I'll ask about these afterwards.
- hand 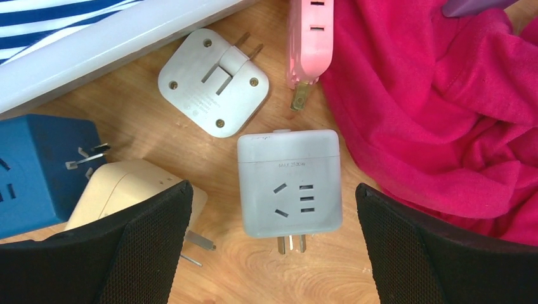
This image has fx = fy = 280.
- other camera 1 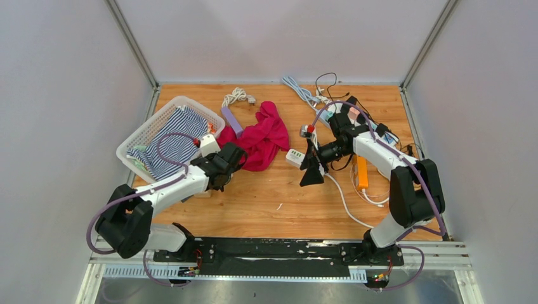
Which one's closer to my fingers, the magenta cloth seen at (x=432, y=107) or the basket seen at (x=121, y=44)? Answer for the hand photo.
basket
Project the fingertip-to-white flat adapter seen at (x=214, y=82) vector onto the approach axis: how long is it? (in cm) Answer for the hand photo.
7.2
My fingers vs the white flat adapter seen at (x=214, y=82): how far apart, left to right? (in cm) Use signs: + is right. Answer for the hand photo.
-4.0
